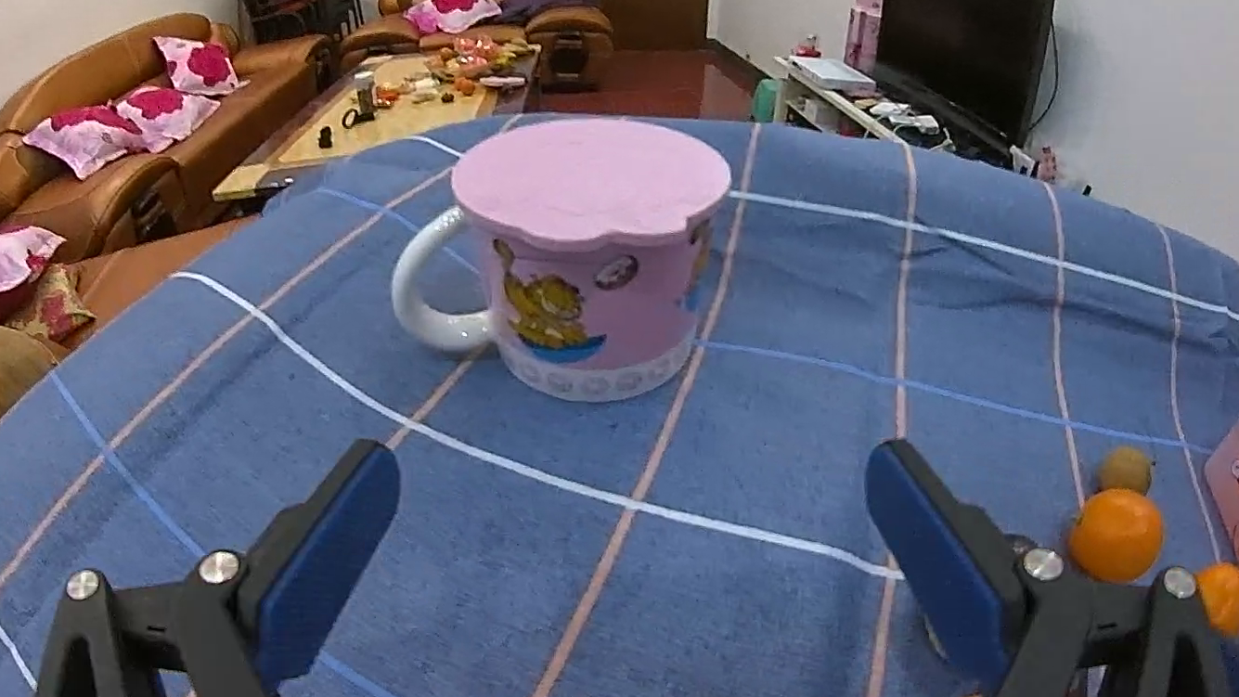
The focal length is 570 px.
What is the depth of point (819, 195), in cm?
28.1
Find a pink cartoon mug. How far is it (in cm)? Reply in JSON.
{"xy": [592, 216], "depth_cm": 17.5}
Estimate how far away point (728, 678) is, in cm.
12.5
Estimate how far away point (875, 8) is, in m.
1.840
